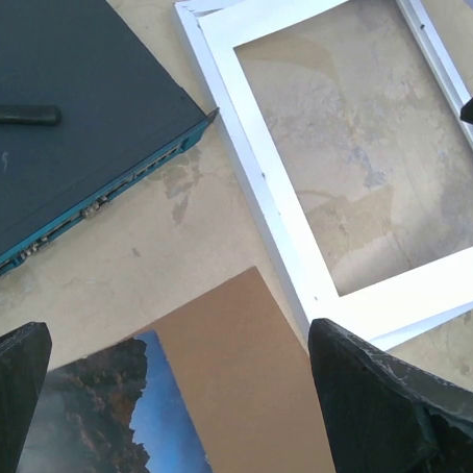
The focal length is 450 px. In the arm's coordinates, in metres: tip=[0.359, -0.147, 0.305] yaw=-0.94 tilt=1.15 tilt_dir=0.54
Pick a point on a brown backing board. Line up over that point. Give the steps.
Brown backing board: at (230, 344)
Where the gripper would land: (130, 372)
Error right in the image ~ 0.098 m
Error up in the image ~ 0.027 m
Image right, in the arm's axes = (cos(yaw), sin(yaw)) = (cos(-0.94), sin(-0.94)) = (0.590, -0.808)
Image up, in the arm's axes = (-sin(yaw), cos(yaw)) = (0.808, 0.590)
Move = error right * image right + error up * image up = 0.098 * (0.590, -0.808) + 0.027 * (0.808, 0.590) = (0.080, -0.063) m
New position = tip + move = (0.359, -0.147) + (0.080, -0.063) = (0.439, -0.210) m
Distance to move = sqrt(0.080**2 + (-0.063)**2) = 0.102 m
Already lined up (within 0.02 m)? 0.102 >= 0.02, so no
